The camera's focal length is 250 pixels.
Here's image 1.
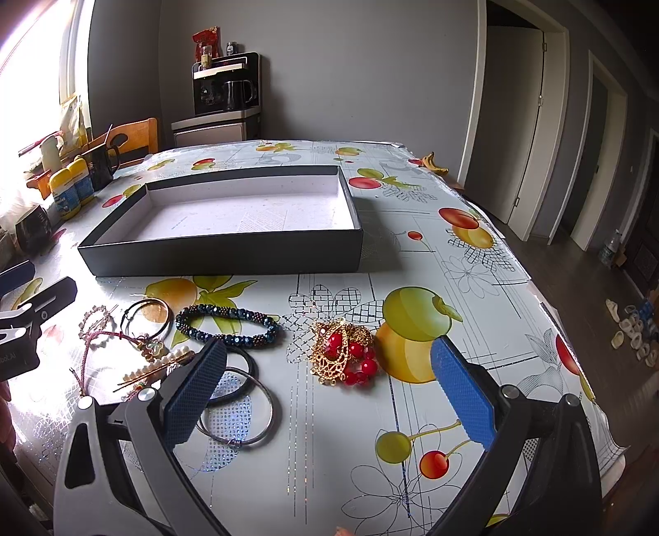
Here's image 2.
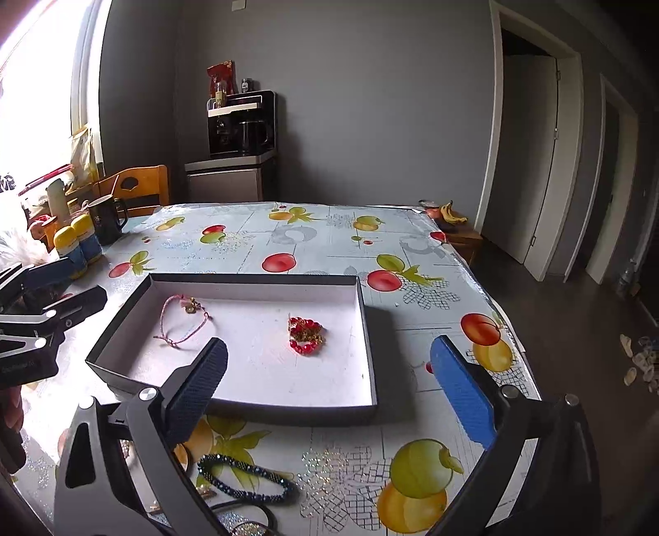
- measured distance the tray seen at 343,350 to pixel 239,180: 103.5 centimeters
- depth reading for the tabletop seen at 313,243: 45.8 centimeters
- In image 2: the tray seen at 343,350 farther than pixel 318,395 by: 4.6 centimeters
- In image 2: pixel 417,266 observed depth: 39.8 centimeters
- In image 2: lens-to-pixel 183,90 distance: 108.4 centimeters
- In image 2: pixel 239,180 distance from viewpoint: 106.4 centimeters
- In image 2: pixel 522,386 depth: 19.4 centimeters
